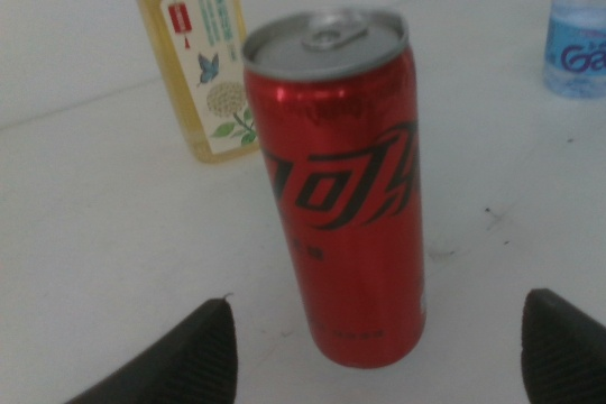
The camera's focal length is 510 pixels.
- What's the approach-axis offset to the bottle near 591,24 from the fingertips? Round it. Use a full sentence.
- The gripper's remaining advance to be level with the bottle near 591,24 is 28 centimetres.
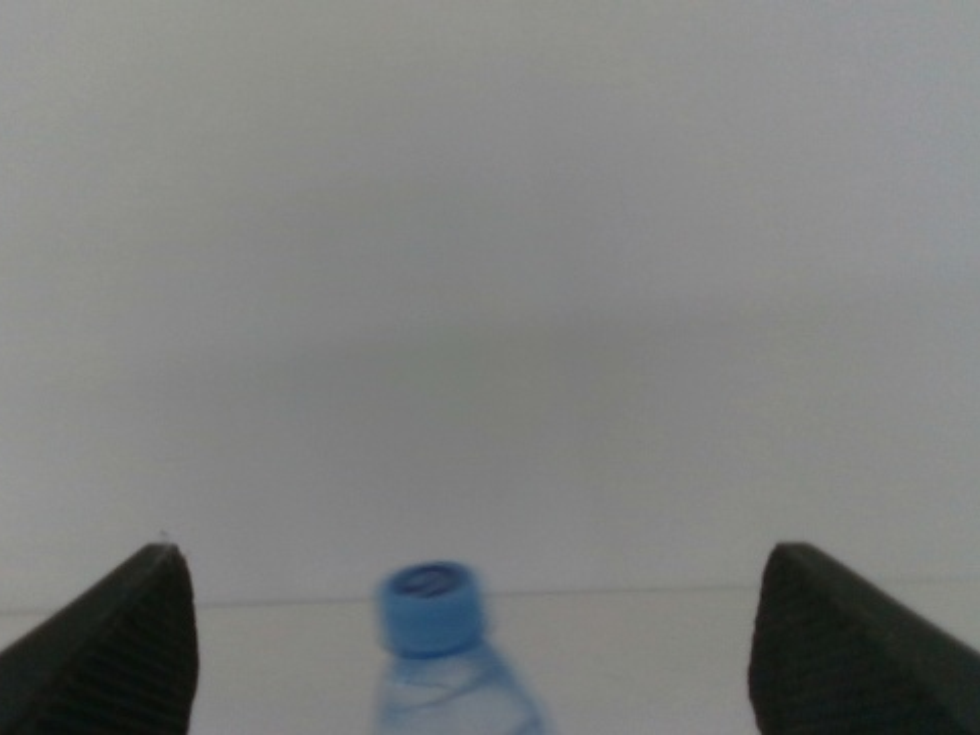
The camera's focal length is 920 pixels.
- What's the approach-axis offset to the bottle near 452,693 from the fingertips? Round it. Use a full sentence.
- The gripper's remaining advance to be level with the bottle near 452,693 is 11 centimetres.
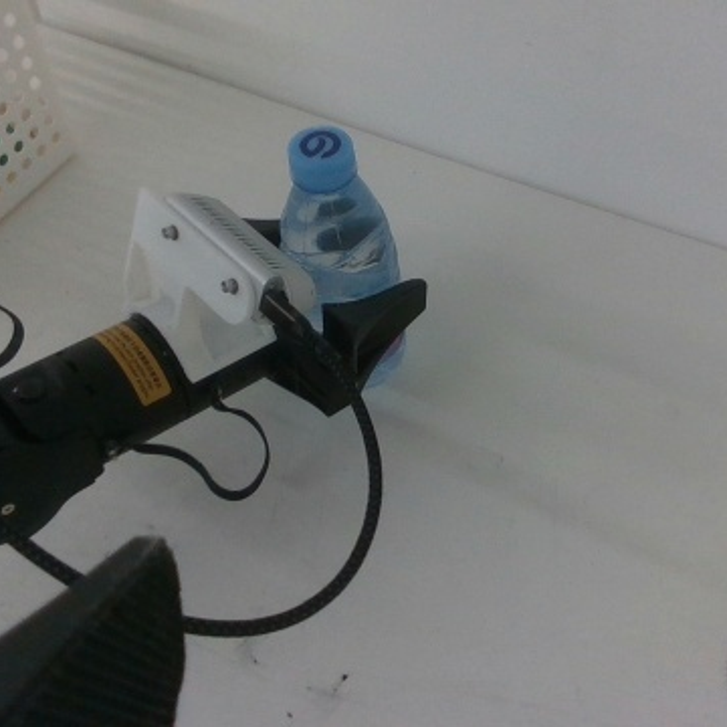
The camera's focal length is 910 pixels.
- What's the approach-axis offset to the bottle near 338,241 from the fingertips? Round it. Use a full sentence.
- The gripper's remaining advance to be level with the bottle near 338,241 is 34 centimetres.
